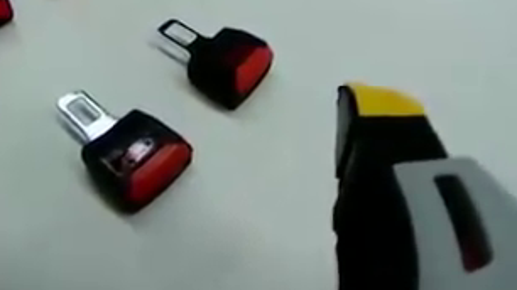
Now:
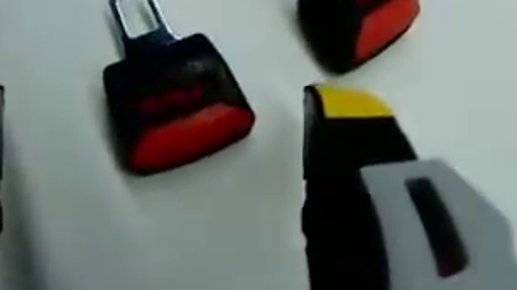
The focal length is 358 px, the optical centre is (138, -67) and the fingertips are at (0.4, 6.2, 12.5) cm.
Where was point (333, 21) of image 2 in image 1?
[216, 78]
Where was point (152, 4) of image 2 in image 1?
[89, 102]
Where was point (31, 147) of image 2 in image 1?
[45, 222]
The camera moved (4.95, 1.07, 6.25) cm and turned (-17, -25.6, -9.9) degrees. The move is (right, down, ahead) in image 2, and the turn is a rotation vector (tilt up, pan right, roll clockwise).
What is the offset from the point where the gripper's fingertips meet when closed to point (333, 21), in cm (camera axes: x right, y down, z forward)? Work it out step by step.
In image 1: (216, 78)
Lens distortion: too large to triangulate
Depth ≈ 13.2 cm
Right of the camera ≈ 8.3 cm
Down from the camera ≈ 3.7 cm
From the fingertips = (right, down, depth) - fingertips = (8.3, 3.7, 13.2) - (0.4, 6.2, 12.5) = (7.9, -2.5, 0.7) cm
Is that point where the fingertips would close? no
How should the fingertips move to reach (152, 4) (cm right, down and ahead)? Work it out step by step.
In image 1: (89, 102)
Lens distortion: too large to triangulate
Depth ≈ 17.2 cm
Right of the camera = (x - centre x) × depth / focal length = (152 - 138) × 17.2 / 358 = 0.7 cm
Down from the camera = (y - centre y) × depth / focal length = (4 - (-67)) × 17.2 / 358 = 3.4 cm
From the fingertips = (right, down, depth) - fingertips = (0.7, 3.4, 17.2) - (0.4, 6.2, 12.5) = (0.3, -2.8, 4.7) cm
Is that point where the fingertips would close? no
